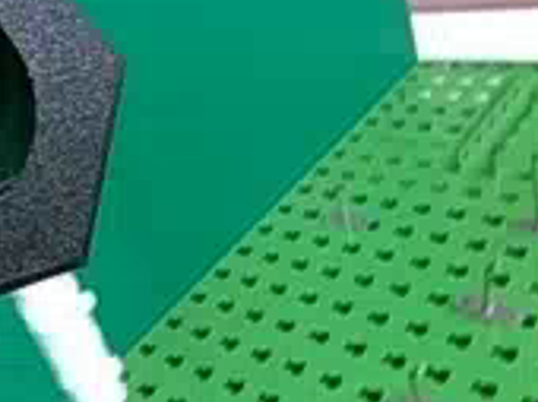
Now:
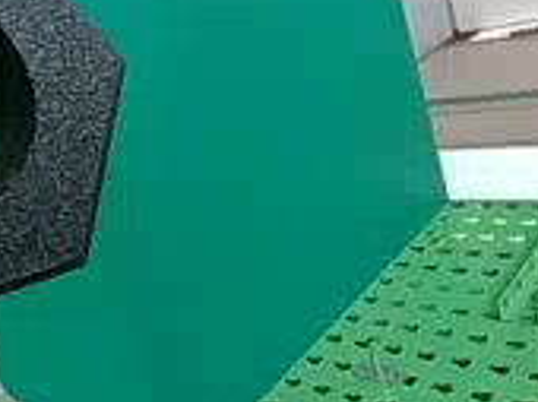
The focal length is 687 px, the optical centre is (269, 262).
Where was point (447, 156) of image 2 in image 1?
[420, 19]
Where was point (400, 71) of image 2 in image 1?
out of view
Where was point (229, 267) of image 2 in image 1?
[204, 118]
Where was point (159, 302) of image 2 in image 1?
[138, 149]
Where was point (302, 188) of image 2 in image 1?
[274, 42]
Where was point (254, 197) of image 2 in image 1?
[228, 50]
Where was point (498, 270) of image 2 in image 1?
[460, 126]
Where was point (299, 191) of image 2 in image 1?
[271, 45]
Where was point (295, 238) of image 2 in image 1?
[268, 93]
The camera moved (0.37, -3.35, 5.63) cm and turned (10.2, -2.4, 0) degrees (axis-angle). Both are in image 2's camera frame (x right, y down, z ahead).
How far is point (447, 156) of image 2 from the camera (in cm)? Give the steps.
Same point in image 1: (420, 19)
Lens distortion: small
Without the rotation = (420, 19) rotated by (-10.2, 2.4, 0) degrees = (443, 148)
Shift in y = 148 - 156 = -8 px, too small to triangulate
Depth ≈ 172.8 cm
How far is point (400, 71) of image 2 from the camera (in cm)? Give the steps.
Same point in image 1: out of view, so can't triangulate
Depth ≈ 110.7 cm
